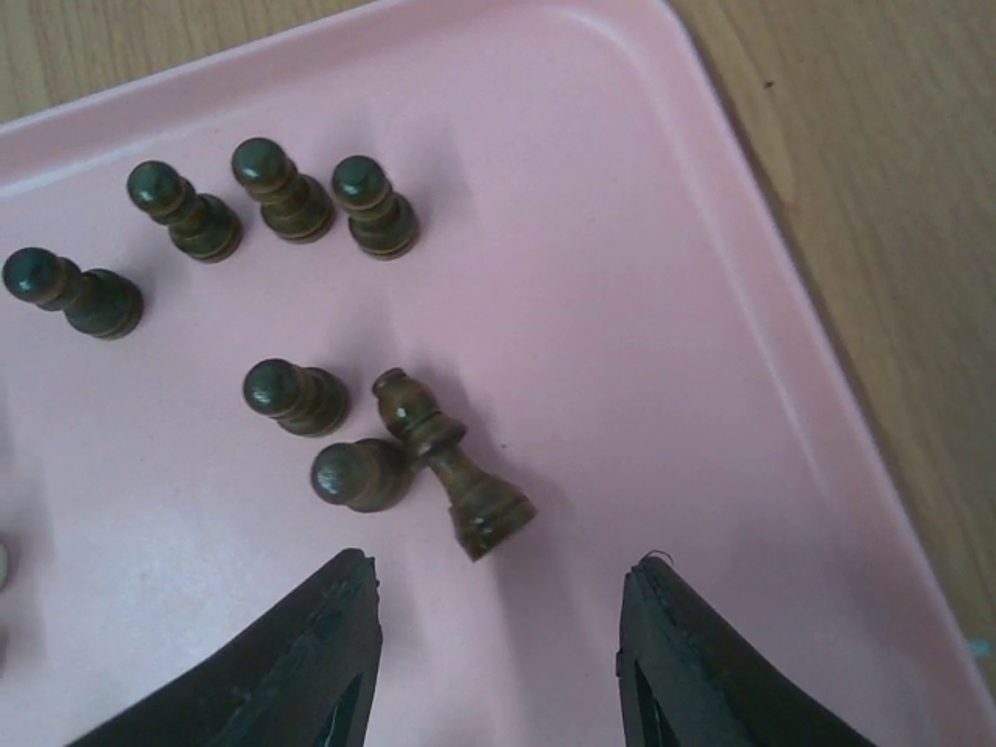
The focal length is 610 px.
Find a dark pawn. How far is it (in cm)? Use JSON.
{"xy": [206, 229], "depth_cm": 13.8}
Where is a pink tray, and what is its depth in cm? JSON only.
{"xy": [599, 304], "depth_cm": 13.8}
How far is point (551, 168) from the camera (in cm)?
14.5
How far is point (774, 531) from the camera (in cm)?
12.6
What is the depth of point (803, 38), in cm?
15.0
